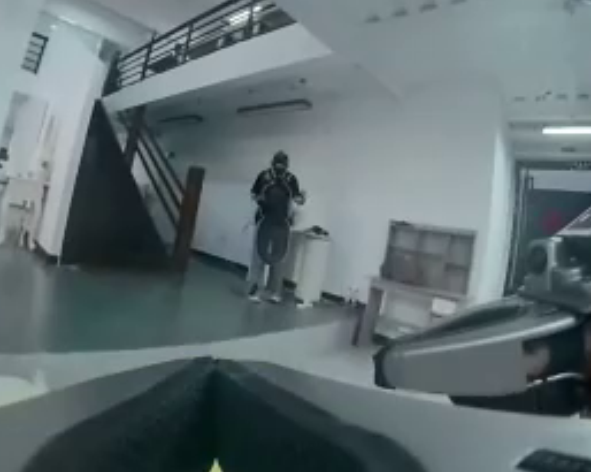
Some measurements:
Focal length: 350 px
Range to the spot at pixel (477, 330)?
That's 0.20 metres.
which is nearer, the spot at pixel (26, 77) or the spot at pixel (47, 249)
The spot at pixel (47, 249) is nearer the lens.
What's the distance to the spot at pixel (143, 302) from the camera position?
Roughly 2.53 metres.
I'd like to know which is nearer the camera: the spot at pixel (5, 97) or the spot at pixel (205, 206).
The spot at pixel (5, 97).
Give me the depth of the spot at pixel (415, 265).
Roughly 3.61 metres from the viewpoint.
